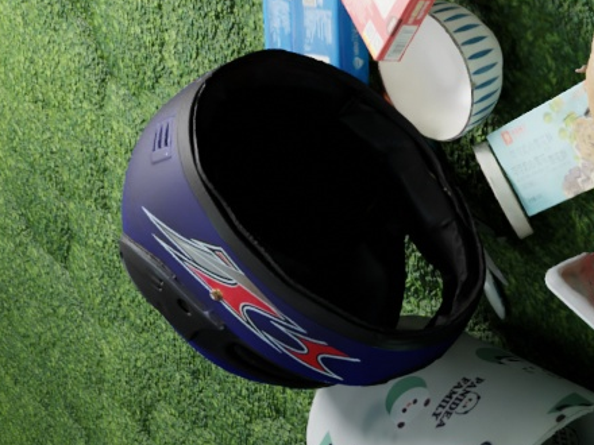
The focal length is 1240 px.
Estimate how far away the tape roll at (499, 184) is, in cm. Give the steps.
Opposite edges: (478, 142), (528, 237)
Physical size parallel to the image plane ≈ 8.9 cm
Apparent size = √((528 − 478)² + (237 − 142)²) = 107 px
Depth = focal length × physical size / apparent size = 1240 × 8.9 / 107 = 103.1 cm
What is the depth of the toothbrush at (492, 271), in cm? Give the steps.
Opposite edges: (446, 158), (502, 320)
Physical size parallel to the image plane ≈ 15.5 cm
Apparent size = √((502 − 446)² + (320 − 158)²) = 171 px
Depth = focal length × physical size / apparent size = 1240 × 15.5 / 171 = 112.4 cm
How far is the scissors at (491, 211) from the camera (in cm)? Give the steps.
Opposite edges: (391, 84), (504, 304)
Physical size parallel to the image plane ≈ 22.2 cm
Apparent size = √((504 − 391)² + (304 − 84)²) = 247 px
Depth = focal length × physical size / apparent size = 1240 × 22.2 / 247 = 111.4 cm
